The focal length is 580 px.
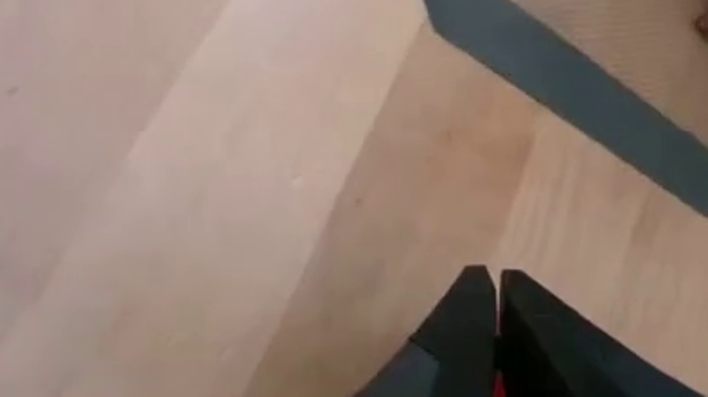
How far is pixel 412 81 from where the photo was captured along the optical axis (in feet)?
0.527

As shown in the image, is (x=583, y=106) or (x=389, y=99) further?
(x=583, y=106)

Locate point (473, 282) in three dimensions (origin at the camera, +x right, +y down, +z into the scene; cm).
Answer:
(2.1, 1.5, 9.9)

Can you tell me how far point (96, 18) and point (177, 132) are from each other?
30 mm

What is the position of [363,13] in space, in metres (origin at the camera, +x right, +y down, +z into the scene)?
(0.003, -0.050, 0.160)

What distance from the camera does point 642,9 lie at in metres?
0.198

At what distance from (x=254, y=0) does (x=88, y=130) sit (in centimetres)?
5.0

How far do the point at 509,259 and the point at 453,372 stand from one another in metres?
0.100

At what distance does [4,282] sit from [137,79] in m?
0.049

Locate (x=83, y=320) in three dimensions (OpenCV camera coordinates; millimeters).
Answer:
(-53, 25, 125)

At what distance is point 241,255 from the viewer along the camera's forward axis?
0.137 m

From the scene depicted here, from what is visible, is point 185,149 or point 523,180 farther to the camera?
point 523,180

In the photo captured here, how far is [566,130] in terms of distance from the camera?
17.6cm

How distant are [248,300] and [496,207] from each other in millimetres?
72

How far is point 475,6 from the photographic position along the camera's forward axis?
0.567 ft

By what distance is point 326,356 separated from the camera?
13.9 cm

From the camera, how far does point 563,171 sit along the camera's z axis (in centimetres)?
17.3

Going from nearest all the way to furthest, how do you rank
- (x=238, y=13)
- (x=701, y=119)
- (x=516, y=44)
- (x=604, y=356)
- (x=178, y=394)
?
(x=604, y=356) < (x=178, y=394) < (x=238, y=13) < (x=516, y=44) < (x=701, y=119)

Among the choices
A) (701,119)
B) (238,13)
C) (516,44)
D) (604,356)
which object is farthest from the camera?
(701,119)

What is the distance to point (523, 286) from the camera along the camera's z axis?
0.311 ft

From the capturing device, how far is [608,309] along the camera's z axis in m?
0.168

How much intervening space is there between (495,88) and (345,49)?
0.152ft

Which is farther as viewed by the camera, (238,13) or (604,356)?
(238,13)
